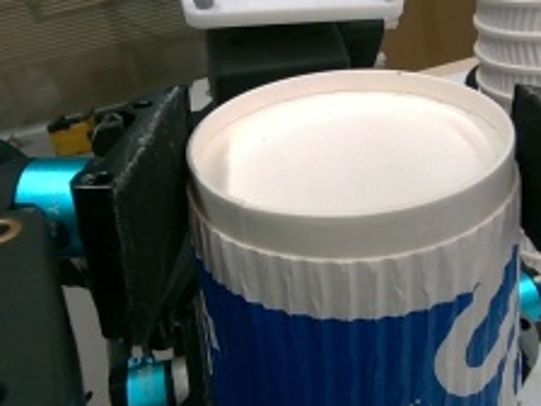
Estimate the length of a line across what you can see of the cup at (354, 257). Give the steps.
Physical size ≈ 5.4 cm
Edges: (198, 260), (515, 254)
Apparent size = √((515 − 198)² + (260 − 254)²) = 317 px
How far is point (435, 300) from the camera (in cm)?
7.9
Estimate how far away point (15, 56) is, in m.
2.576
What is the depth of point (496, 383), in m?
0.092
